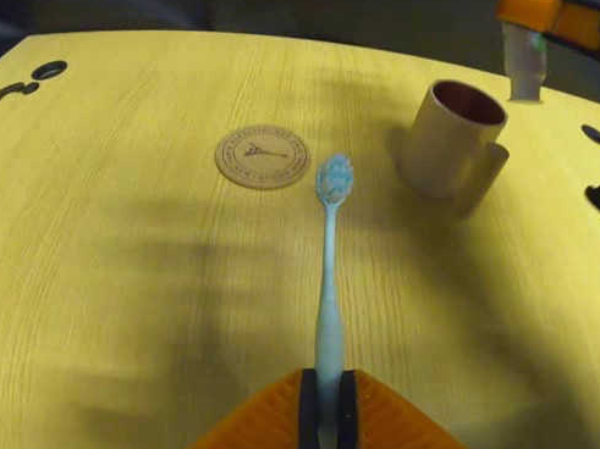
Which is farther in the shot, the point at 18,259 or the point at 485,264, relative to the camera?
the point at 485,264

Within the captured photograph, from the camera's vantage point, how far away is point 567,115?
1.717 ft

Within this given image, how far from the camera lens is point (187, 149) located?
0.367 metres

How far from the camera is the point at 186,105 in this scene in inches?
16.28

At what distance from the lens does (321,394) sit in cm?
12.7

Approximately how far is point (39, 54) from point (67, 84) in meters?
0.145

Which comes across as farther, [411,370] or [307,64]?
[307,64]

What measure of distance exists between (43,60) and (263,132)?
38.7cm

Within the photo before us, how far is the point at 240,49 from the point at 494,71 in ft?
1.335

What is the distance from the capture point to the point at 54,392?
203 millimetres

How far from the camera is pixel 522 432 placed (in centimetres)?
21.7

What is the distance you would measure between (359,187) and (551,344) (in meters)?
0.240

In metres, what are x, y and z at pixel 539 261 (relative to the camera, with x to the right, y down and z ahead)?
(0.228, 0.043, 0.324)

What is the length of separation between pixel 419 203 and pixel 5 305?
0.373 meters

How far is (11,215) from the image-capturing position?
0.284m

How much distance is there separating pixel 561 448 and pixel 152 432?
11.66 inches

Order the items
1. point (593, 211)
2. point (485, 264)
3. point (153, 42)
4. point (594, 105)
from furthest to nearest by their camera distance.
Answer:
point (594, 105) > point (153, 42) > point (593, 211) > point (485, 264)

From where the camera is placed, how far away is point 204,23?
19.76 inches

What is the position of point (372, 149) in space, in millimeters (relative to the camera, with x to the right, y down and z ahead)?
(76, -90, 403)

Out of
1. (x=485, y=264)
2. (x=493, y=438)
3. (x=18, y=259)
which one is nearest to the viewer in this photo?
(x=493, y=438)

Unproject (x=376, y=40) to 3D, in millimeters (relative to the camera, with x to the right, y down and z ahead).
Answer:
(112, -314, 521)

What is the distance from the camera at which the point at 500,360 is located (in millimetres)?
258

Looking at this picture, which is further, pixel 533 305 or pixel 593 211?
pixel 593 211
